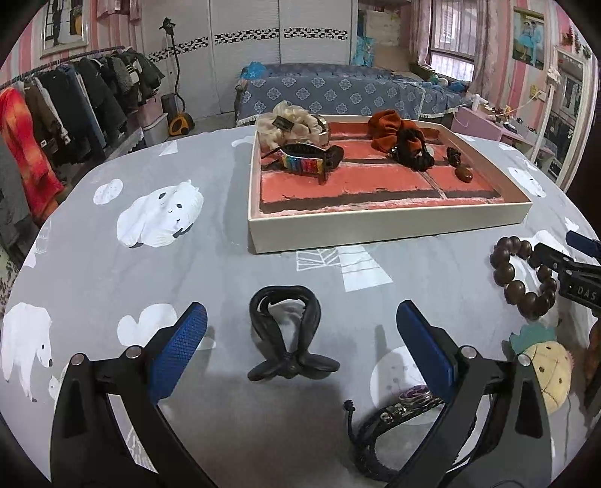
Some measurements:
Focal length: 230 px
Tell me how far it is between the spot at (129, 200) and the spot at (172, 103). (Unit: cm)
305.3

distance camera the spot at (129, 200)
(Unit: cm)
23.4

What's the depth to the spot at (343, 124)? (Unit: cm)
33.5

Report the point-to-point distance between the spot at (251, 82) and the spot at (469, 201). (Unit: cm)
137.0

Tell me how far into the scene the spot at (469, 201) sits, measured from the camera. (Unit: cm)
22.5

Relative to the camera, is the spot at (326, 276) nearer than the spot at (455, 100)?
Yes

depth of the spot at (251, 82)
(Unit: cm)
113.7

